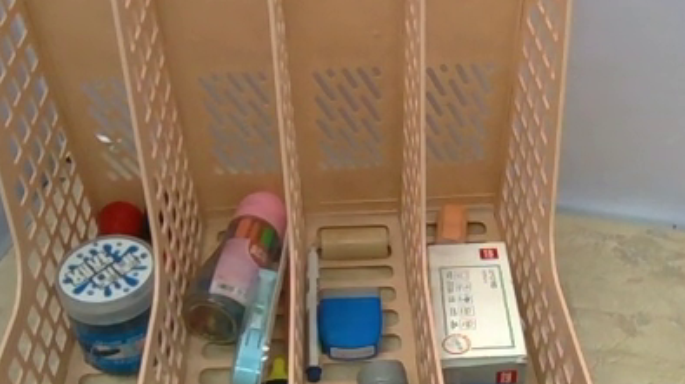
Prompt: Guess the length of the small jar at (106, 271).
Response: 3.5 in

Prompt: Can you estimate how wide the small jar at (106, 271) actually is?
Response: 2.1 in

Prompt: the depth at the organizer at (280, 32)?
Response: 16.9 in

